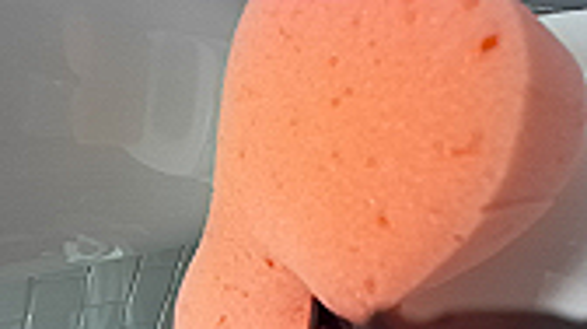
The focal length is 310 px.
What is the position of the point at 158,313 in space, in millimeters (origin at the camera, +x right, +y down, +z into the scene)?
(-279, 322, 671)

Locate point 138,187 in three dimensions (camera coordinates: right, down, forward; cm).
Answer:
(-13.9, 1.9, 28.8)

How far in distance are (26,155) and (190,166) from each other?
128mm

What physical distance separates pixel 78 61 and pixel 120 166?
90 mm

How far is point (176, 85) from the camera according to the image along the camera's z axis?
0.874ft

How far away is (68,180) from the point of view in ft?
0.83

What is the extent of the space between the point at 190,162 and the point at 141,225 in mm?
87

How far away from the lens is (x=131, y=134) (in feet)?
0.85

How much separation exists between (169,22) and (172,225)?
20.9 centimetres

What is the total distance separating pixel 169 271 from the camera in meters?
0.63

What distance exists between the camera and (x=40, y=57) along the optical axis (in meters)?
0.21

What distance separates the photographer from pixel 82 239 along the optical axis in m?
0.29

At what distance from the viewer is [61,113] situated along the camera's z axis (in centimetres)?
22.6

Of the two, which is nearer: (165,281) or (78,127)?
(78,127)

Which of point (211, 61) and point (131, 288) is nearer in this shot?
point (211, 61)

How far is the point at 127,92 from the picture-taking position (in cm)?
24.5

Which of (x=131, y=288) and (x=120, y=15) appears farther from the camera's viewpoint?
(x=131, y=288)

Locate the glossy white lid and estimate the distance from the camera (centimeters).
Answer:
[106,131], 24.9 centimeters

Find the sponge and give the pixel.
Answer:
(368, 159)
